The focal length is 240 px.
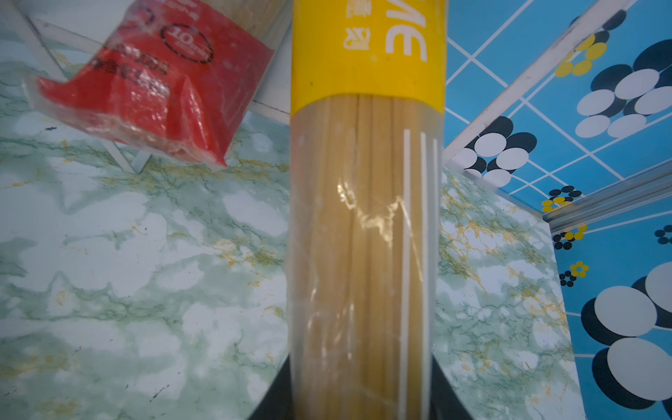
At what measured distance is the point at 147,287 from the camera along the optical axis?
23.0 cm

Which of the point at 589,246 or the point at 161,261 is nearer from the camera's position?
the point at 161,261

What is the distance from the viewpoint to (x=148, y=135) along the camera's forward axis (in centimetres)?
10.7

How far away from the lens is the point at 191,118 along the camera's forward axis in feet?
0.36

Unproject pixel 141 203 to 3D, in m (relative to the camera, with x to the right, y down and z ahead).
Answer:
(-0.235, 0.000, 0.257)

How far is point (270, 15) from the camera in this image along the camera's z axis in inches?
6.71

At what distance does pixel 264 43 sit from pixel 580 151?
0.54m

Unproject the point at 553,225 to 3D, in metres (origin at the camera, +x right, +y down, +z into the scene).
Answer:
(0.447, 0.046, 0.534)

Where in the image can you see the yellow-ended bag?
(363, 217)

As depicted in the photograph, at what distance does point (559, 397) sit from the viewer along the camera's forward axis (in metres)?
0.35

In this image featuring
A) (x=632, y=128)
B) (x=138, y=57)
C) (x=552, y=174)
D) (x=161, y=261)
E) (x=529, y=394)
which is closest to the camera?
(x=138, y=57)

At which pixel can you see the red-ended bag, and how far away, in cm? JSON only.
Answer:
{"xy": [156, 86], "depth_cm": 10.2}

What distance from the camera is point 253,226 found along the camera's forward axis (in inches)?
11.43

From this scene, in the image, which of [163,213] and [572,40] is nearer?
[572,40]

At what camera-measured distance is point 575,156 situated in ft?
1.43

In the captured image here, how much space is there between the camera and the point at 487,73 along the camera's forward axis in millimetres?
375

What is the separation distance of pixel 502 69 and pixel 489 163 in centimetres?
18.7

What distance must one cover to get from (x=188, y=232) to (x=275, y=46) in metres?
0.21

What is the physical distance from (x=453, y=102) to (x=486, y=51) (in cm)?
8.5
